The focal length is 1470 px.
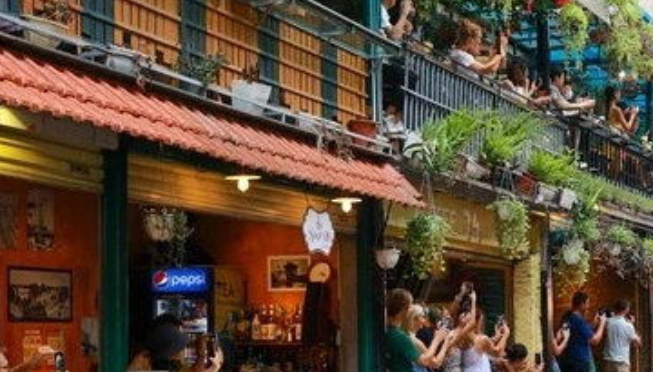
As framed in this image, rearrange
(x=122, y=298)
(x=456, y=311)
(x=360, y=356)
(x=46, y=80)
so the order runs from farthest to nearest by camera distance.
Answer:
(x=456, y=311), (x=360, y=356), (x=122, y=298), (x=46, y=80)

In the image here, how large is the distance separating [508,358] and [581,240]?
8.70 ft

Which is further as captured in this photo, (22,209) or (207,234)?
(207,234)

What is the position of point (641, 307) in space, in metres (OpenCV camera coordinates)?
(6.11, 2.36, 28.25)

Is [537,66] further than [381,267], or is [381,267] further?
[537,66]

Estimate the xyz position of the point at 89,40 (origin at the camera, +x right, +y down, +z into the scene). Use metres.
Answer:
(-1.55, -0.95, 9.84)

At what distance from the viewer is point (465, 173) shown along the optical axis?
16088mm

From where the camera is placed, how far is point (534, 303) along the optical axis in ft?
63.3

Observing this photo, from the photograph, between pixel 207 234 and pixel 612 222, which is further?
pixel 612 222

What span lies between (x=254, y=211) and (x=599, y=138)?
38.5ft

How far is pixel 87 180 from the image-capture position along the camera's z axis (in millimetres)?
10312

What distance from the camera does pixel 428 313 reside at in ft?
56.2

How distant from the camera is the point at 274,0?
12.5 metres

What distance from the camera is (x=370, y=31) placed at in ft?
47.1

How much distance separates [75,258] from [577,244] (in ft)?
31.3

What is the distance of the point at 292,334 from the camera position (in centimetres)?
1495

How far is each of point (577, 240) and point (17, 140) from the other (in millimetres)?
11817

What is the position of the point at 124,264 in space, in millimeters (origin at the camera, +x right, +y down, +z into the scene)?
(-1414, 550, 10455)

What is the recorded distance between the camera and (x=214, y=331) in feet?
45.6

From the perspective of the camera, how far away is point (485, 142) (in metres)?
16.8

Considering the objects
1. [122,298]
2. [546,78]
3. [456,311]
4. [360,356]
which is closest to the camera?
[122,298]

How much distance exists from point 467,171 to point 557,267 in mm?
4633

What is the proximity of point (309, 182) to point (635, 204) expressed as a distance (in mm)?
13128
